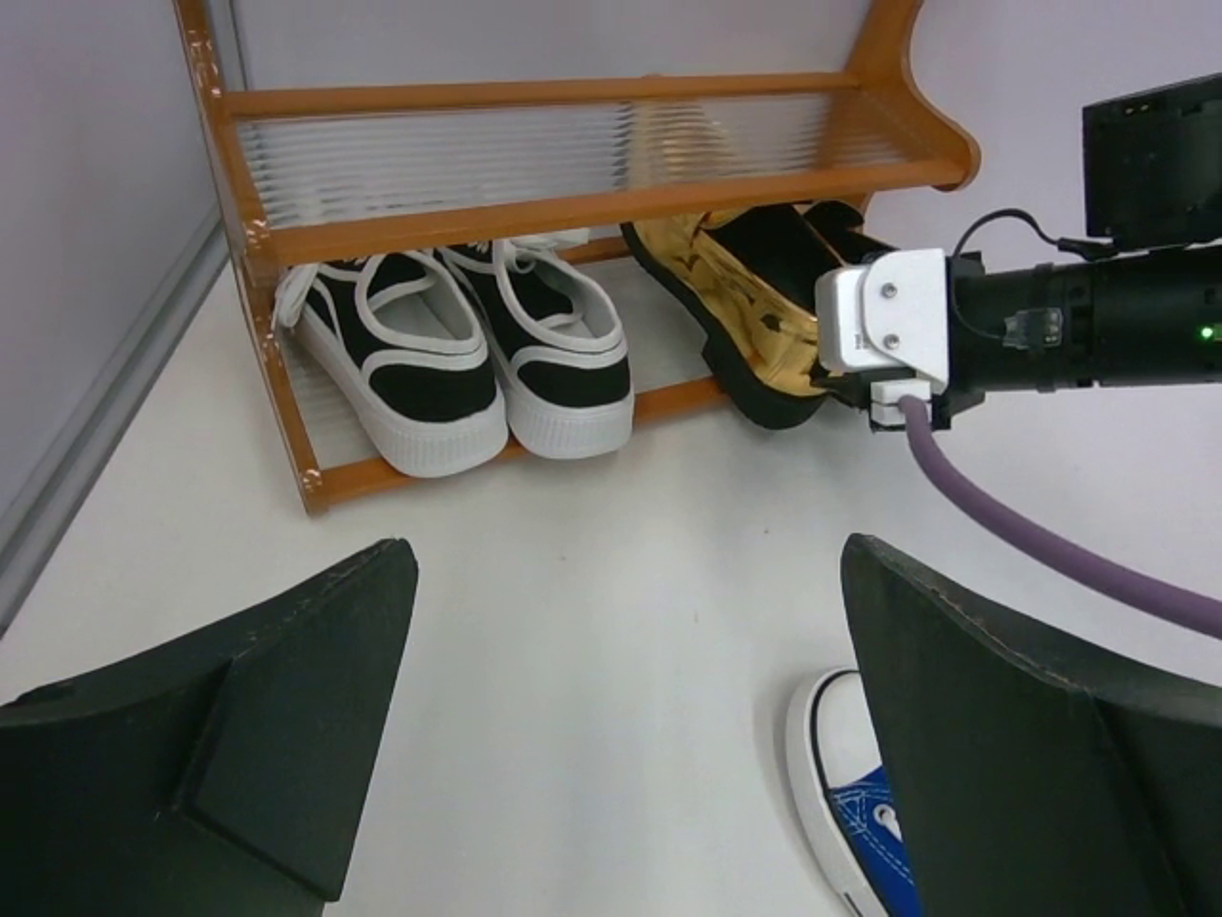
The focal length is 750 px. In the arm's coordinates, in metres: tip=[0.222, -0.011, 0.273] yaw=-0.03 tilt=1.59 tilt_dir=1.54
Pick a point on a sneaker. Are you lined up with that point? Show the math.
Sneaker: at (388, 323)
Where the gripper would land if lowered straight down: (511, 867)
Offset right in the image ≈ -0.102 m
Offset up in the image ≈ 0.246 m
Image right, in the arm's axes = (cos(yaw), sin(yaw)) = (cos(-0.03), sin(-0.03)) = (1.000, -0.030)
Image up, in the arm's axes = (-sin(yaw), cos(yaw)) = (0.030, 1.000)
Move = offset right × image right + offset up × image up = -0.102 × (1.000, -0.030) + 0.246 × (0.030, 1.000) = (-0.095, 0.249) m
Goal = tip + move = (0.222, -0.011) + (-0.095, 0.249) = (0.127, 0.238) m
Distance to move = √((-0.095)² + 0.249²) = 0.267 m
Lined up (within 0.02 m)? 0.267 ≥ 0.02, so no
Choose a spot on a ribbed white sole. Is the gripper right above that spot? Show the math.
Ribbed white sole: at (422, 449)
Where the gripper would land if lowered straight down: (511, 867)
Offset right in the image ≈ -0.075 m
Offset up in the image ≈ 0.195 m
Image right, in the arm's axes = (cos(yaw), sin(yaw)) = (cos(-0.03), sin(-0.03)) = (1.000, -0.030)
Image up, in the arm's axes = (-sin(yaw), cos(yaw)) = (0.030, 1.000)
Move = offset right × image right + offset up × image up = -0.075 × (1.000, -0.030) + 0.195 × (0.030, 1.000) = (-0.069, 0.197) m
Goal = tip + move = (0.222, -0.011) + (-0.069, 0.197) = (0.153, 0.186) m
Distance to move = √((-0.069)² + 0.197²) = 0.209 m
Lined up (within 0.02 m)? 0.209 ≥ 0.02, so no
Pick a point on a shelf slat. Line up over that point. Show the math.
Shelf slat: at (358, 100)
Where the gripper would land if lowered straight down: (511, 867)
Offset right in the image ≈ -0.144 m
Offset up in the image ≈ 0.365 m
Image right, in the arm's axes = (cos(yaw), sin(yaw)) = (cos(-0.03), sin(-0.03)) = (1.000, -0.030)
Image up, in the arm's axes = (-sin(yaw), cos(yaw)) = (0.030, 1.000)
Move = offset right × image right + offset up × image up = -0.144 × (1.000, -0.030) + 0.365 × (0.030, 1.000) = (-0.133, 0.369) m
Goal = tip + move = (0.222, -0.011) + (-0.133, 0.369) = (0.089, 0.358) m
Distance to move = √((-0.133)² + 0.369²) = 0.392 m
Lined up already (within 0.02 m)? 0.392 ≥ 0.02, so no
